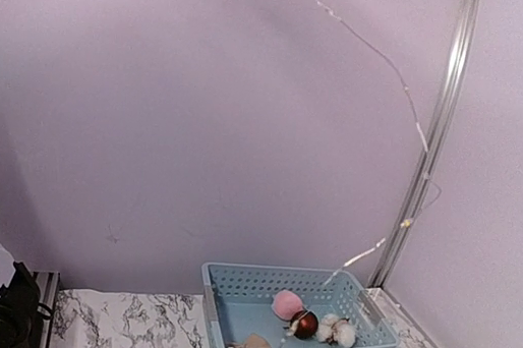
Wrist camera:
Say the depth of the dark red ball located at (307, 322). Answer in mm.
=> About 554 mm
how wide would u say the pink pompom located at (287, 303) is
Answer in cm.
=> About 4.8 cm
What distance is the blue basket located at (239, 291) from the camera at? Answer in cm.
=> About 62.0 cm
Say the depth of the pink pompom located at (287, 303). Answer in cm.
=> About 58.7 cm
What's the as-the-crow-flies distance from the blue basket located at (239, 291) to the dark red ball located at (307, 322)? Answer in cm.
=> About 13.5 cm
